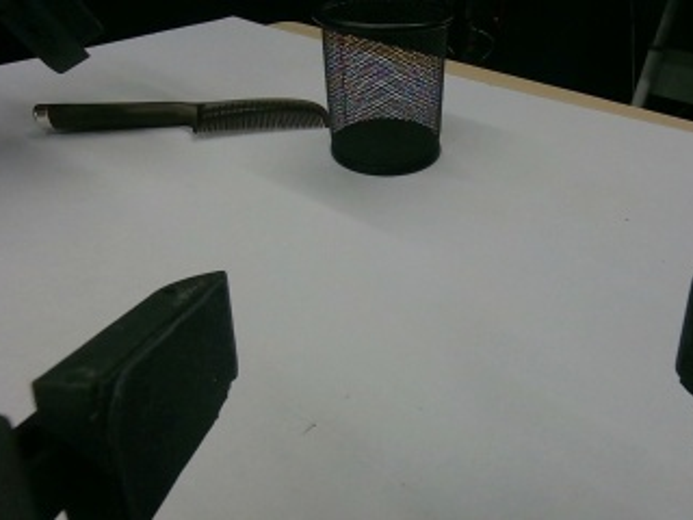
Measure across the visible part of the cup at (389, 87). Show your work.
Physical size ≈ 7.5 cm
Edge pixels: (328, 87), (442, 87)
Apparent size = 442 − 328 = 114 px
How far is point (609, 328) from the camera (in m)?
0.227
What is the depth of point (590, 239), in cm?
28.2
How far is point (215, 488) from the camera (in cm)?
16.5
